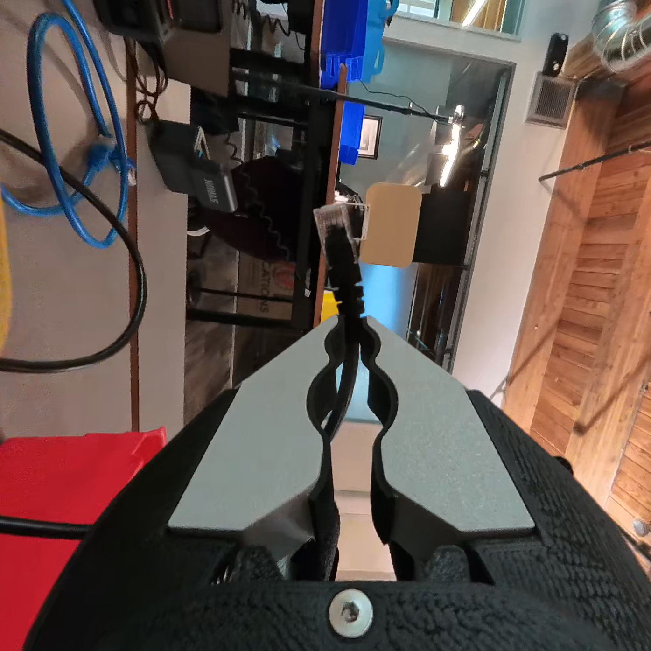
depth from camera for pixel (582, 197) It's 3.63 m away.
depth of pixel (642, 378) It's 2.69 m away.
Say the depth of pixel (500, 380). It's roughly 4.09 m from the lens.
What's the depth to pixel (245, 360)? Roughly 4.23 m.
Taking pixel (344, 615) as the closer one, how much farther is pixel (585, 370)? Just about 3.32 m.
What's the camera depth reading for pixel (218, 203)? Close to 0.49 m.
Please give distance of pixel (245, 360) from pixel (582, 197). They're about 3.85 m apart.
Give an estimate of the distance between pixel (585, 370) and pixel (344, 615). I'd say 4.16 m.
